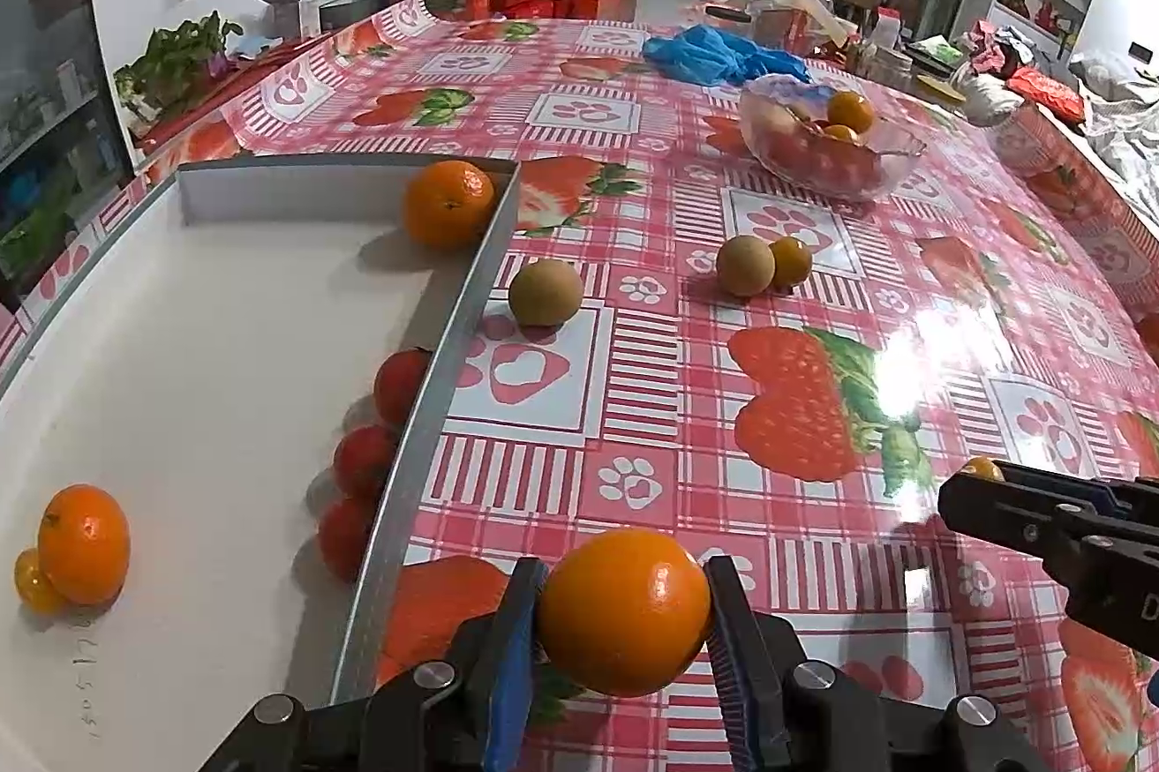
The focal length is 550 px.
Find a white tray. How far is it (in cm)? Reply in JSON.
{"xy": [200, 372], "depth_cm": 17.0}
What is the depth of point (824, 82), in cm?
49.8
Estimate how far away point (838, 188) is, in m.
0.290
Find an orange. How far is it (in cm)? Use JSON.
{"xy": [621, 610], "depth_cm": 9.5}
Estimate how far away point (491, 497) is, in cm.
16.3
